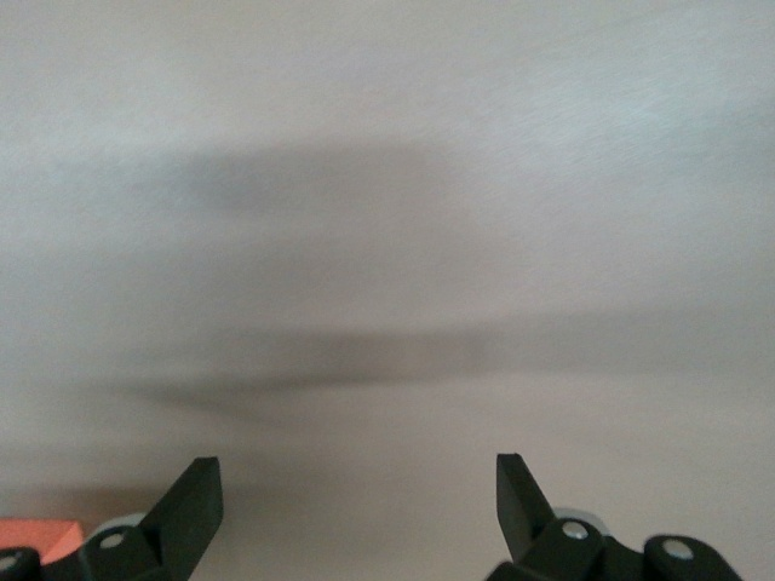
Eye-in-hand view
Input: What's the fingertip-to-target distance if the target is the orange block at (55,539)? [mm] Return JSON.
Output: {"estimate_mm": 267}
